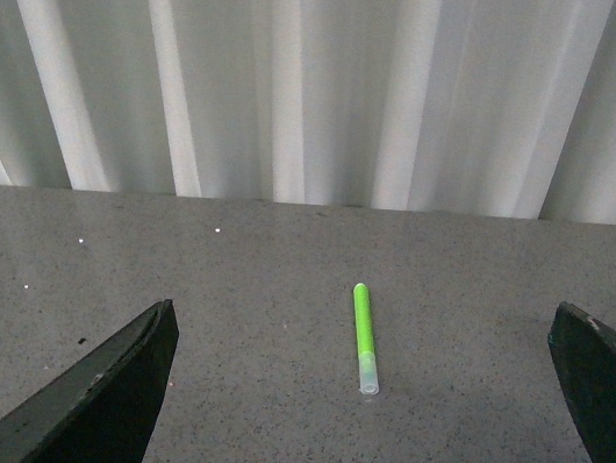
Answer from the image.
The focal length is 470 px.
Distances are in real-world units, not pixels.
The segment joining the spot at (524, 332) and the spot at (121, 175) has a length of 22.9 inches.
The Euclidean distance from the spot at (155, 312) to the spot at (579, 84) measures 24.5 inches.
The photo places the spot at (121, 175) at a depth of 27.4 inches.
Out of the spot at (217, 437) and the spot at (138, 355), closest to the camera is the spot at (138, 355).
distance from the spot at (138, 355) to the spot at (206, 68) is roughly 22.0 inches
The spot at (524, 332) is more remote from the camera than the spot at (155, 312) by 15.0 inches.
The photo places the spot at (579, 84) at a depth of 21.9 inches.
